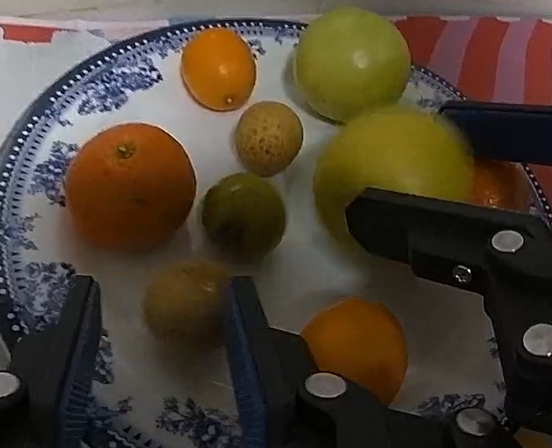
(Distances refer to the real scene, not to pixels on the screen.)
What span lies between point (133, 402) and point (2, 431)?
2.49 inches

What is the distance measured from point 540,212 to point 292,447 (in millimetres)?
166

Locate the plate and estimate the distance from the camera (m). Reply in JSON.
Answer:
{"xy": [36, 164], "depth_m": 0.165}

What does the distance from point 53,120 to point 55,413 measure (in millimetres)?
141

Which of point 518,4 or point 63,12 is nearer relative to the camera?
point 63,12

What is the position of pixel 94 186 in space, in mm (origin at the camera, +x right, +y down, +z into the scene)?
(-53, -11, 141)

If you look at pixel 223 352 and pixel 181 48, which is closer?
pixel 223 352

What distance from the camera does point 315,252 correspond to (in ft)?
0.577

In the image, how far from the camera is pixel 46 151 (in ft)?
0.559

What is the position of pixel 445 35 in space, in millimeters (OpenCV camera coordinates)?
(107, -108, 281)

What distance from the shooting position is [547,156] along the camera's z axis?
0.143 meters

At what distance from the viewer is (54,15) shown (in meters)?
0.208

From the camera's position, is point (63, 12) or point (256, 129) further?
point (63, 12)

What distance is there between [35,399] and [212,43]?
0.534 feet

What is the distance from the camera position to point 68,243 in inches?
6.00

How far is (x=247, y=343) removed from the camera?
92 mm

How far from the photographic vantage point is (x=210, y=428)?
12.6 centimetres

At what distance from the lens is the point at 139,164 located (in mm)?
145
